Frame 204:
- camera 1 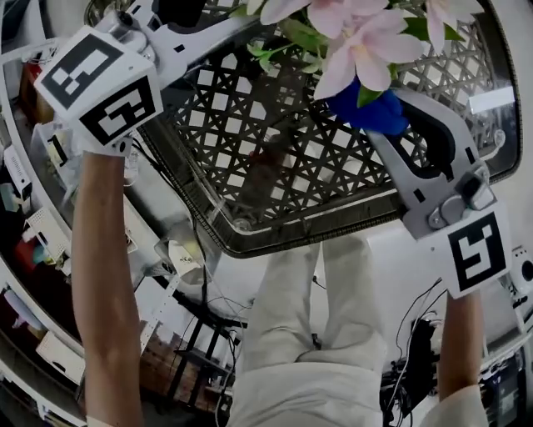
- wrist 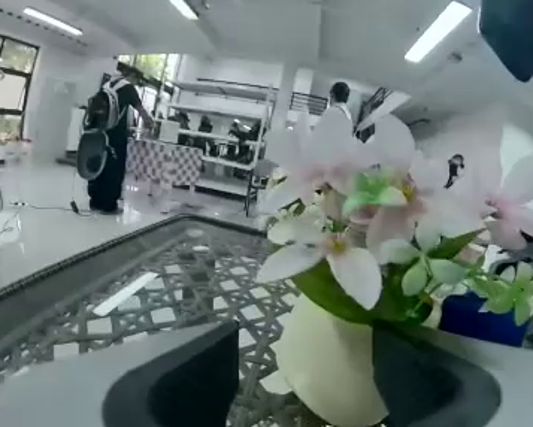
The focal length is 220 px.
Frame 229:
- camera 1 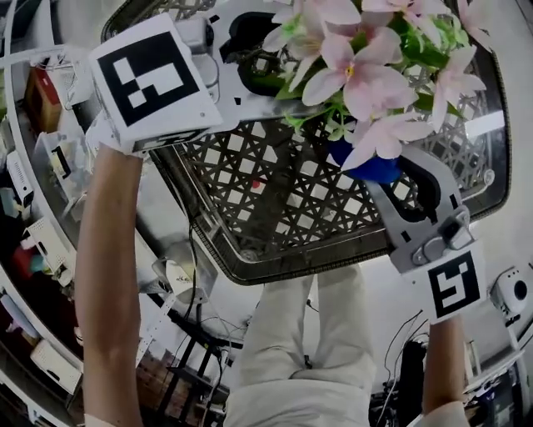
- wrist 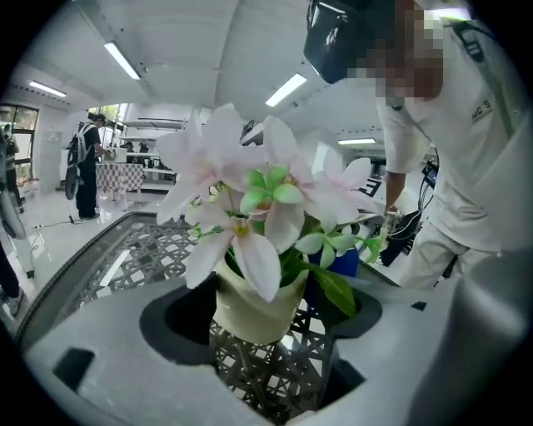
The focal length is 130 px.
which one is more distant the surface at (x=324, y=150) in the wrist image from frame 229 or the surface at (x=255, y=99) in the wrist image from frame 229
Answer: The surface at (x=324, y=150) in the wrist image from frame 229
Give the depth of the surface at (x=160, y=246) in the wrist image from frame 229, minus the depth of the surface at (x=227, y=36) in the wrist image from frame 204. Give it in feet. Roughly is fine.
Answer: -11 feet
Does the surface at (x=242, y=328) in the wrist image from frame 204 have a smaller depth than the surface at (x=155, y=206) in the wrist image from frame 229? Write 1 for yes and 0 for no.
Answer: 1
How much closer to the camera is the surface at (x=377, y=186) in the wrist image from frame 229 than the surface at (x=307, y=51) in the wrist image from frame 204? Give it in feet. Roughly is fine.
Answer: 11 feet
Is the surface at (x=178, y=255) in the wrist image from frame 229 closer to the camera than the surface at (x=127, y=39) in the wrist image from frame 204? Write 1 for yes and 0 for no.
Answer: 1
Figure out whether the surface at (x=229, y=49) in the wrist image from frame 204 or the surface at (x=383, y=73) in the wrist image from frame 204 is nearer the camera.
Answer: The surface at (x=383, y=73) in the wrist image from frame 204
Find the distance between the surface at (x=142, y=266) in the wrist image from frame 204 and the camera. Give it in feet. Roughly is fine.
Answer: 1 foot
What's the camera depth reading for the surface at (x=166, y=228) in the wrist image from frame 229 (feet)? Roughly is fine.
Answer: 1 foot
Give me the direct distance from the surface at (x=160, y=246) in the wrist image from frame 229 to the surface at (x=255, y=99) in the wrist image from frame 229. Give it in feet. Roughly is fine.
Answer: 13 feet
